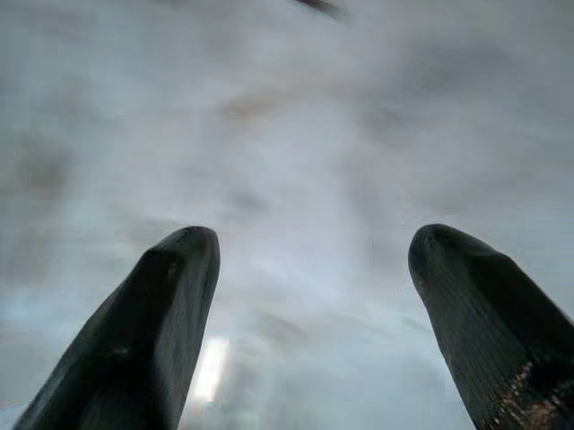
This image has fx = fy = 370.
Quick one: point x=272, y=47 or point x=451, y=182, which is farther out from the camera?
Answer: Point x=272, y=47
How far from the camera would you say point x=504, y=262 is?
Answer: 7.5 cm
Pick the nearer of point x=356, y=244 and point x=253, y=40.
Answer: Point x=356, y=244
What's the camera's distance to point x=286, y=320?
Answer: 87.1 cm
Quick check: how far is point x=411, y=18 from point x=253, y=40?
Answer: 42.9 cm
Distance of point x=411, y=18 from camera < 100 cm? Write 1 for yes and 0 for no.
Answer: 1
